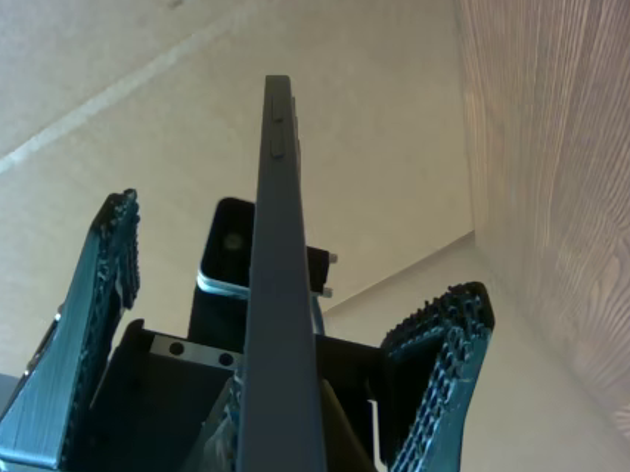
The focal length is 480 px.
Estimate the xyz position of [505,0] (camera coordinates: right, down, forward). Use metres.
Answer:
(0.158, -0.196, 0.399)

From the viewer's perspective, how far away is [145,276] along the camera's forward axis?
0.622 m

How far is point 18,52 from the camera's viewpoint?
0.342m

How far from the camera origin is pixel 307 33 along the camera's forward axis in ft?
1.440

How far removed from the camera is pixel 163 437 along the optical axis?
0.151m

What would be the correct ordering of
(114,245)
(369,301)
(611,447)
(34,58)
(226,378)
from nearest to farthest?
(114,245)
(226,378)
(34,58)
(611,447)
(369,301)

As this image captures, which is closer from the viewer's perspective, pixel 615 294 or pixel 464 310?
pixel 464 310

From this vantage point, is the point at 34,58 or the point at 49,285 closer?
the point at 34,58

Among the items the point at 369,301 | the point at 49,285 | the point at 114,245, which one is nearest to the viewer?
the point at 114,245

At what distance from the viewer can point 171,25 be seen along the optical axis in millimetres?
379

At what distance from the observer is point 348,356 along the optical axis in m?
0.194

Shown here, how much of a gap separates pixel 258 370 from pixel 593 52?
0.368m

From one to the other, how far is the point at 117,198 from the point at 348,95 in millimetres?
442

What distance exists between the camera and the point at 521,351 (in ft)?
2.972

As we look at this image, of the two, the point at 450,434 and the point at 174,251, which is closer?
the point at 450,434

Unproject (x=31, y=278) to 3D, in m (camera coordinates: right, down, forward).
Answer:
(-0.324, 0.048, 0.531)

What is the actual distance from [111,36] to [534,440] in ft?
2.899

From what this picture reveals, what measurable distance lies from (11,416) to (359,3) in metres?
0.427

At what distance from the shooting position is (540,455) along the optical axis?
834mm

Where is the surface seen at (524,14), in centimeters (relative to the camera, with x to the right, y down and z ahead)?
(16.7, -17.8, 38.5)

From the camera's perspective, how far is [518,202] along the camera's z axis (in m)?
0.637

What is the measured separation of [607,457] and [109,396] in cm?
89.2

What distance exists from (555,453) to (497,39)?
2.330ft
